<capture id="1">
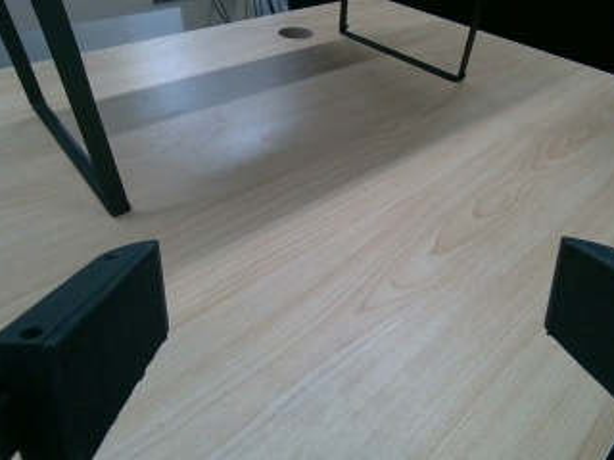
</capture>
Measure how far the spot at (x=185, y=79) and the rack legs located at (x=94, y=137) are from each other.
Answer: 0.290 meters
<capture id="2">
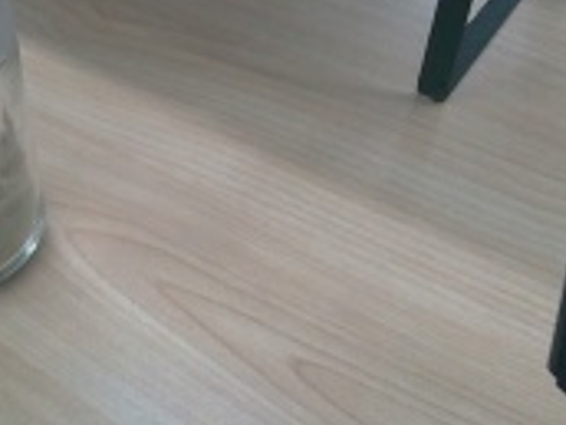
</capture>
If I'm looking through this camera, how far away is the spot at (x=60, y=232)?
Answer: 0.283 meters
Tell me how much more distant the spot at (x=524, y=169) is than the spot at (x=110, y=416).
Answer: 0.107 meters
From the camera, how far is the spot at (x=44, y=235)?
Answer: 0.281 meters
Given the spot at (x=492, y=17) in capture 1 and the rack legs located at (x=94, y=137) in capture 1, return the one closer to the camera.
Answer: the rack legs located at (x=94, y=137) in capture 1
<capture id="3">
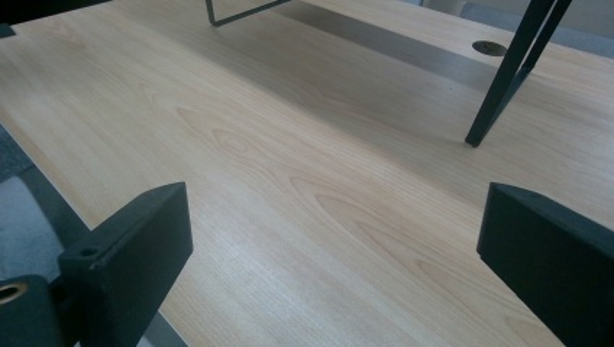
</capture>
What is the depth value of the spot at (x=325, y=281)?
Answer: 0.241 meters
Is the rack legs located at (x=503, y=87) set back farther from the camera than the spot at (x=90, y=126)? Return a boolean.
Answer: false
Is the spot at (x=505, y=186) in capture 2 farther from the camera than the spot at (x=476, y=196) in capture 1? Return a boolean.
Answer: false
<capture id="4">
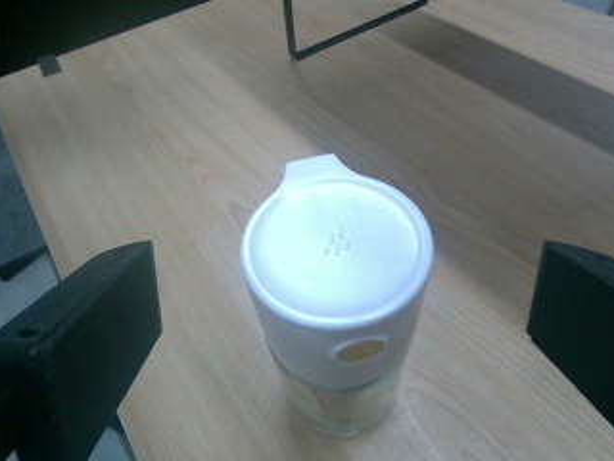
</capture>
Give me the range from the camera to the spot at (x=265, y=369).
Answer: 0.293 meters
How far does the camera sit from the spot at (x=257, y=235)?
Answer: 0.169 meters
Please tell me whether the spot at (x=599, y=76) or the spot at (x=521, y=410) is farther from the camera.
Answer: the spot at (x=599, y=76)
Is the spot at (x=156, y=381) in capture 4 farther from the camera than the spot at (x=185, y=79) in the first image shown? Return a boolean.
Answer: false
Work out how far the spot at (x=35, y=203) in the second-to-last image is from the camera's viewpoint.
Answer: 0.327 meters
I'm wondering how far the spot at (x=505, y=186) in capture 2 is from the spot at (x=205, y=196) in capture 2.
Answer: 0.129 meters
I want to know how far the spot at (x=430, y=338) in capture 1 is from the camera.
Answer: 0.271 meters
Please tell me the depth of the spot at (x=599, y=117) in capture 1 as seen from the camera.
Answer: 0.534 meters
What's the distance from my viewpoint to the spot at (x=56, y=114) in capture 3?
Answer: 0.377 meters
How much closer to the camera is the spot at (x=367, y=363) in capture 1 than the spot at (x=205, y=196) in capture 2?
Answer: 0.051 meters
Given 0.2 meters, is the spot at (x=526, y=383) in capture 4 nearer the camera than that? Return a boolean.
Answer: false
